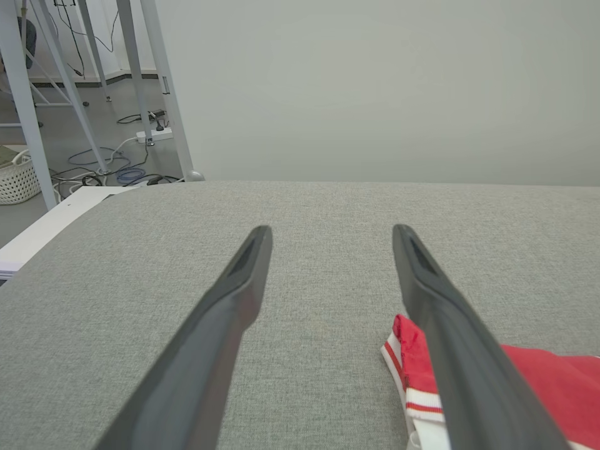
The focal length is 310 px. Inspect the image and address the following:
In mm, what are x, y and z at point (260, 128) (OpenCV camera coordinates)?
(-85, -212, 666)

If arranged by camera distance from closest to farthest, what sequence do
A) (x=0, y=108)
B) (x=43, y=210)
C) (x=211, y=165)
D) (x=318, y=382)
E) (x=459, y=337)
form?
(x=459, y=337)
(x=318, y=382)
(x=211, y=165)
(x=43, y=210)
(x=0, y=108)

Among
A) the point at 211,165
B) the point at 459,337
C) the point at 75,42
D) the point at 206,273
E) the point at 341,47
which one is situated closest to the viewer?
the point at 459,337

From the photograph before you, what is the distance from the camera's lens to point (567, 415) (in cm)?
17.1

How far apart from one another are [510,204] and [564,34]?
1.193ft

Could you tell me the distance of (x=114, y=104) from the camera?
210.9cm

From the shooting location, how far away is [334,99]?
0.603 meters

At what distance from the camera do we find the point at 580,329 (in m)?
0.225

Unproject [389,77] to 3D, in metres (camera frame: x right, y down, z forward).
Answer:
(0.170, -0.284, 0.563)

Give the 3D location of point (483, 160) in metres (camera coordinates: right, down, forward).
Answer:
(0.399, -0.140, 0.631)

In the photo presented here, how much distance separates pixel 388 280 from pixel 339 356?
8.7 cm

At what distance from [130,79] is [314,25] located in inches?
101.95

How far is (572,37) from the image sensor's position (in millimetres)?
471

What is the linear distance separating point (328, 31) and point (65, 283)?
54.2 cm

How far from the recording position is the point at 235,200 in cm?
41.2

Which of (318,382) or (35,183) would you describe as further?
(35,183)

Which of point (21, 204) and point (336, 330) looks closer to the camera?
point (336, 330)

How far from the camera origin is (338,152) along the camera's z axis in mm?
672

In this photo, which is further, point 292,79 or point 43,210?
point 43,210

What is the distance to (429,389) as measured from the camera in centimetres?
18.2

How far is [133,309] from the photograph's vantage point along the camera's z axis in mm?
267

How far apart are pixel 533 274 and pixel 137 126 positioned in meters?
2.018

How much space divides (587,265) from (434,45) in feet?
1.436
